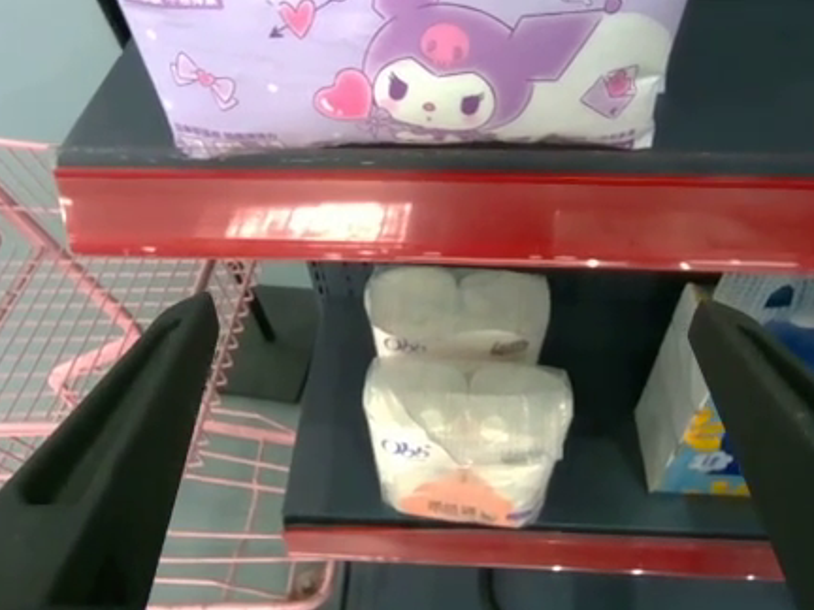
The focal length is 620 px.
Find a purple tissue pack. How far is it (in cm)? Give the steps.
Pixel: (285, 72)
Endpoints: (151, 77), (664, 77)
Size in pixels = 664 - 151 = 513 px
Actual size ≈ 18.8 cm
Distance from the camera = focal length · actual size / size in pixels = 620 · 18.8 / 513 = 22.7 cm
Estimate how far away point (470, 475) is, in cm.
50.2
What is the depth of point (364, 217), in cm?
26.0
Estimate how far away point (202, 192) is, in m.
0.263
